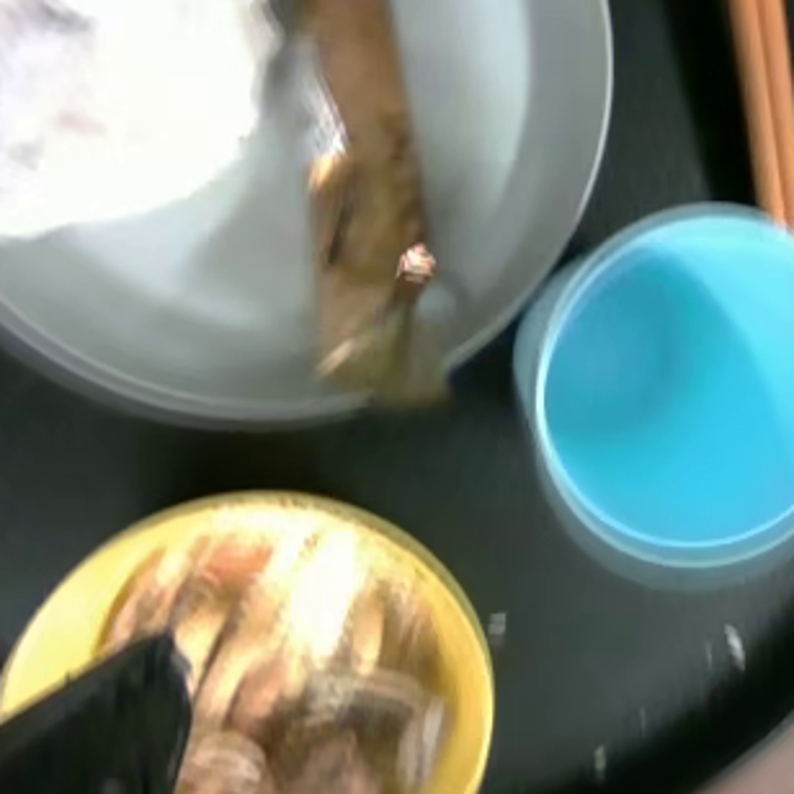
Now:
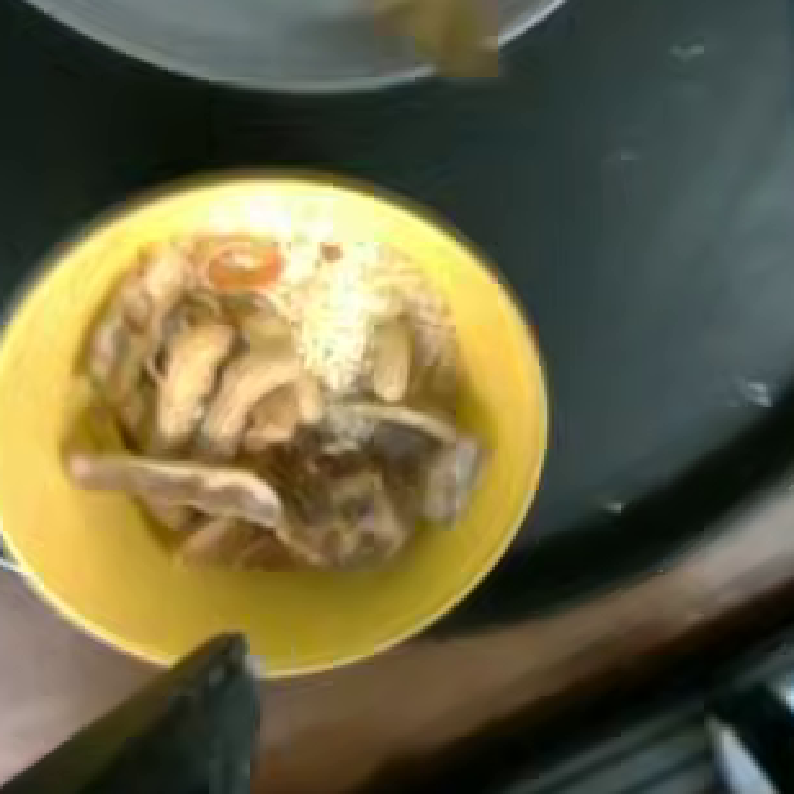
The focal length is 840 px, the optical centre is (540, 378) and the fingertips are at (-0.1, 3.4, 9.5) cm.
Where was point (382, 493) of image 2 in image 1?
[352, 763]
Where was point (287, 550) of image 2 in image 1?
out of view
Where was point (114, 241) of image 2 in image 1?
[135, 543]
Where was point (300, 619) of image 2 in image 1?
out of view
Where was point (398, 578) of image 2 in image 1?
out of view
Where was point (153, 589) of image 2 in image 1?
out of view
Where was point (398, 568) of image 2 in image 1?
out of view
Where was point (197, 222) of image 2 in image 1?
[200, 527]
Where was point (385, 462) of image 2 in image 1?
[361, 731]
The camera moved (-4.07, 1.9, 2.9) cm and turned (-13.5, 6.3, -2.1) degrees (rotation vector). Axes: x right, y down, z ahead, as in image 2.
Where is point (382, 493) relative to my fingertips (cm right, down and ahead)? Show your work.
Match in image 1: (352, 763)
Lens distortion: small
Without the rotation = (352, 763) rotated by (13.5, -6.3, 2.1) degrees = (260, 543)
Shift in x = 260 - 382 = -122 px
Pixels from centre = 260 - 540 = -280 px
Depth = (focal length * move right - pixels from centre * move ahead) / shift = (840 * (-4.07) - (-280) * 2.9) / (-122) = (-3418.8 - (-812)) / (-122) = -2606.8 / (-122) = 21.4 cm
Right of the camera = (x - centre x) * depth / focal length = (382 - 540) * 21.4 / 840 = -4.0 cm
Down from the camera = (y - centre y) * depth / focal length = (493 - 378) * 21.4 / 840 = 2.9 cm
Offset = (right, down, depth) - fingertips = (-4.0, 2.9, 21.4) - (-0.1, 3.4, 9.5) = (-3.9, -0.5, 11.9) cm
Is that point where the fingertips would close? no
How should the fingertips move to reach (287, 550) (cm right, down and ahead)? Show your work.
Match in image 1: out of view, so can't triangulate
Depth ~ 21.9 cm
Right of the camera = (x - centre x) * depth / focal length = (287 - 540) * 21.9 / 840 = -6.6 cm
Down from the camera = (y - centre y) * depth / focal length = (550 - 378) * 21.9 / 840 = 4.5 cm
Offset = (right, down, depth) - fingertips = (-6.6, 4.5, 21.9) - (-0.1, 3.4, 9.5) = (-6.5, 1.1, 12.4) cm
Is that point where the fingertips would close? no
